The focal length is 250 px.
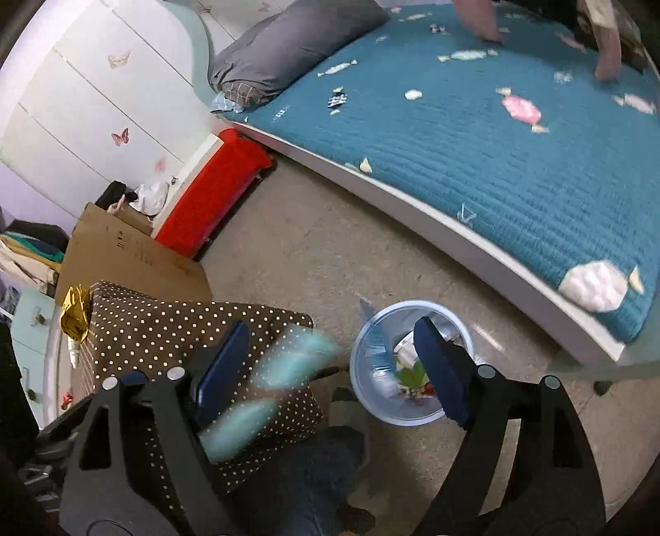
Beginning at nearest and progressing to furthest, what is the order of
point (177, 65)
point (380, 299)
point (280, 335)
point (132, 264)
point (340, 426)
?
point (280, 335)
point (340, 426)
point (380, 299)
point (132, 264)
point (177, 65)

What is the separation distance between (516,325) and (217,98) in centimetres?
175.3

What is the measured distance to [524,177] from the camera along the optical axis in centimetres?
27.8

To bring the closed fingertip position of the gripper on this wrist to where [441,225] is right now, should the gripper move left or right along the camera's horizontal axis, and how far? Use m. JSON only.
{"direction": "right", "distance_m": 0.173}

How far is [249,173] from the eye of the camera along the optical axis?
1.361m

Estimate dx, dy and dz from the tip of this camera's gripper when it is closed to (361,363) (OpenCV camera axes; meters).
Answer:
(0.063, 0.198, 0.377)

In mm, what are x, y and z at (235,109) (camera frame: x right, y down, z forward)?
(-510, -771, 1124)

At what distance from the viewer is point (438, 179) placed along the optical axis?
361mm

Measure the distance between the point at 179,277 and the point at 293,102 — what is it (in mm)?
984

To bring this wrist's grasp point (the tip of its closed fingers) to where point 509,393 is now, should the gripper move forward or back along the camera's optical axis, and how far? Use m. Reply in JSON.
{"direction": "back", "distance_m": 0.072}

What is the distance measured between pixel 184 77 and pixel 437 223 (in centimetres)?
162.2

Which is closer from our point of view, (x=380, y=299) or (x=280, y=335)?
(x=280, y=335)

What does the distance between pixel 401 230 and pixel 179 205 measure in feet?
3.756

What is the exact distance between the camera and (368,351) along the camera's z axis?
0.541 meters

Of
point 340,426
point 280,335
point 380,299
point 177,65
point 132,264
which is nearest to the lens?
point 280,335

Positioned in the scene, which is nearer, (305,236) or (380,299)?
(380,299)

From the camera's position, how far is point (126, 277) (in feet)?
2.812

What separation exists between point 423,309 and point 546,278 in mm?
274

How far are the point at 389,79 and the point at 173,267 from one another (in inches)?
50.20

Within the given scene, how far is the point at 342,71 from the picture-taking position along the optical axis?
0.740 m

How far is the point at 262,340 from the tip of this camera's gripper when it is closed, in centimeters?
17.6

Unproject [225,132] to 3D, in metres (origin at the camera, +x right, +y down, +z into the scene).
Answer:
(-0.629, -0.720, 1.297)

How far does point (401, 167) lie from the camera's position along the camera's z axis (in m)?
0.413

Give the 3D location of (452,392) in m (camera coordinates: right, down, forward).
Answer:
(0.040, 0.046, 0.069)

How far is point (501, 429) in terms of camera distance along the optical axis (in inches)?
1.79

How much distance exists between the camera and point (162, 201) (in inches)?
48.94

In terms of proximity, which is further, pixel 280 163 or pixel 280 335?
pixel 280 163
